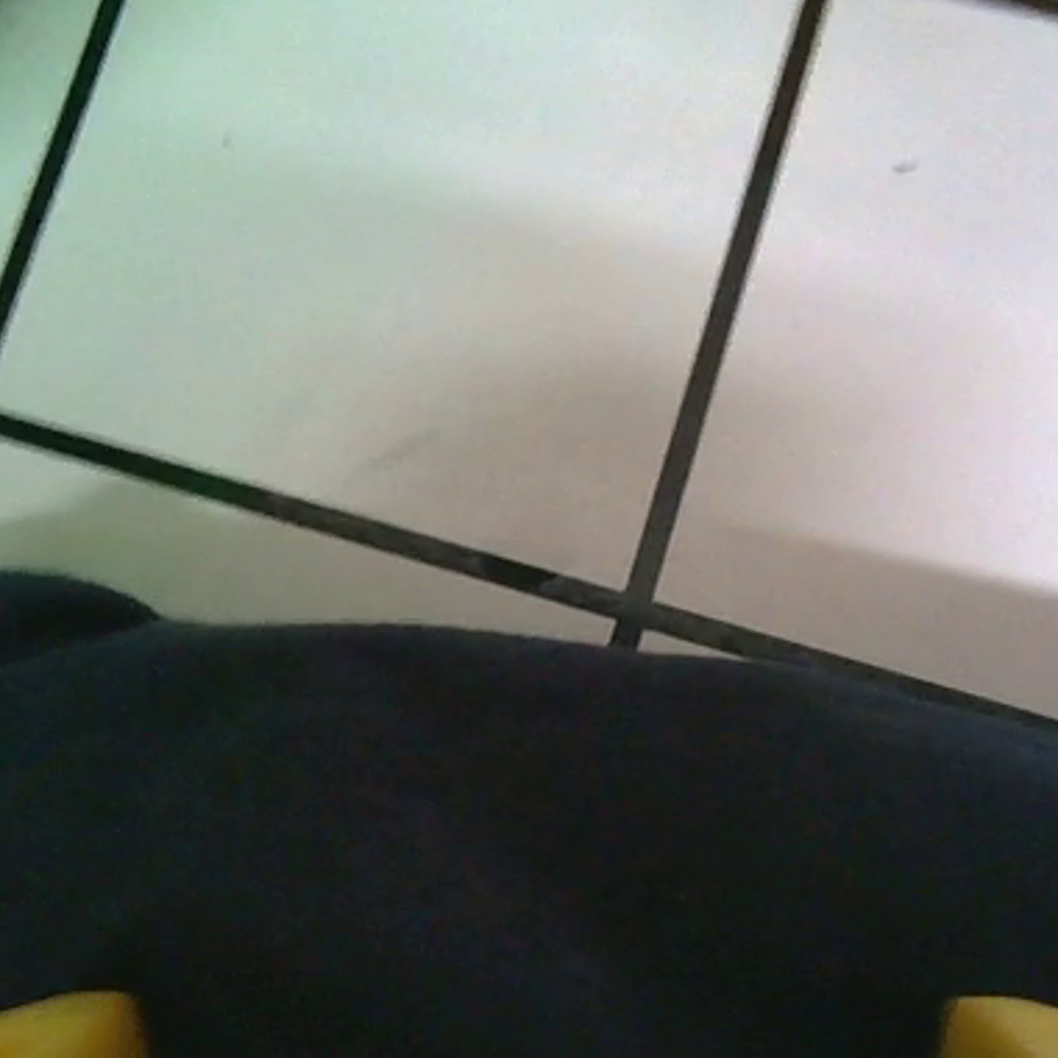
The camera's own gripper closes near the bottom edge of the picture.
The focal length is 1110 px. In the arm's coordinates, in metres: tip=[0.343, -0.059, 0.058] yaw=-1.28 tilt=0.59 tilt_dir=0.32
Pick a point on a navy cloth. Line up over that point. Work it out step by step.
Navy cloth: at (561, 867)
Spot straight below the gripper: (543, 1050)
Offset right in the image ≈ 0.001 m
Offset up in the image ≈ 0.014 m
Image right, in the arm's axes = (cos(yaw), sin(yaw)) = (cos(-1.28), sin(-1.28)) = (0.287, -0.958)
Image up, in the arm's axes = (-sin(yaw), cos(yaw)) = (0.958, 0.287)
Move = offset right × image right + offset up × image up = 0.001 × (0.287, -0.958) + 0.014 × (0.958, 0.287) = (0.014, 0.003) m
New position = tip + move = (0.343, -0.059) + (0.014, 0.003) = (0.357, -0.056) m
Length of the move = √(0.014² + 0.003²) = 0.014 m
Lined up before moving (within 0.02 m)? 0.014 < 0.02, so yes
